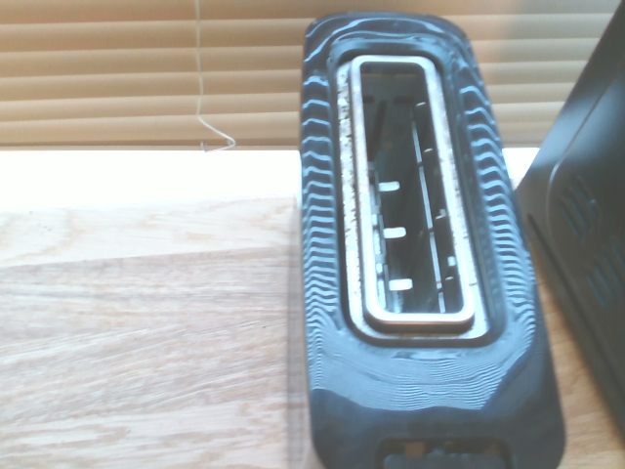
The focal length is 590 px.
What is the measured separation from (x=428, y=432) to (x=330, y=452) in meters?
0.03

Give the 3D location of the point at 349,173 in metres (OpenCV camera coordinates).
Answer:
(0.014, -0.022, 0.232)

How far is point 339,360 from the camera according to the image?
0.18m

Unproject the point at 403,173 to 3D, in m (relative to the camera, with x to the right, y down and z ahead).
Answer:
(0.043, -0.027, 0.286)

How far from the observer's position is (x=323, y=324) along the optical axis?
192mm

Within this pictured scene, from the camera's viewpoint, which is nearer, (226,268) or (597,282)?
(597,282)

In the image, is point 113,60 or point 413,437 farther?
point 113,60

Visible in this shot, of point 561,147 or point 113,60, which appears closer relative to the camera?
point 561,147

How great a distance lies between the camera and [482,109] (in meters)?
0.26

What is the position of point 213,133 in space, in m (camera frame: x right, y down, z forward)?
(-0.075, -0.072, 0.443)

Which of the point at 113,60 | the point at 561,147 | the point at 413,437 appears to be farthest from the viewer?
the point at 113,60

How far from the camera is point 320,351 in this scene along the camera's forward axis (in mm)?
186

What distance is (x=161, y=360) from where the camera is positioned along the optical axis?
33.4cm

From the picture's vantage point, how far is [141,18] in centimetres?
38.0

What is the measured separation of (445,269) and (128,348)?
198 mm

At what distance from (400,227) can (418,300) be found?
0.155 feet

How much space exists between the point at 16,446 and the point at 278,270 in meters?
0.17

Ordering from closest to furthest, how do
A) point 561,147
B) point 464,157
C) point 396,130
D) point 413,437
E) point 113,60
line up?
point 413,437 → point 464,157 → point 396,130 → point 561,147 → point 113,60

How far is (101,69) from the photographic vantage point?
40.3 centimetres

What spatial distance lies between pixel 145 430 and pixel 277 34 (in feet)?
0.84

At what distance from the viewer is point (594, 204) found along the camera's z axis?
0.32 meters

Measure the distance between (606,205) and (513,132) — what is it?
0.18m

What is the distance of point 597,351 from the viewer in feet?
1.09
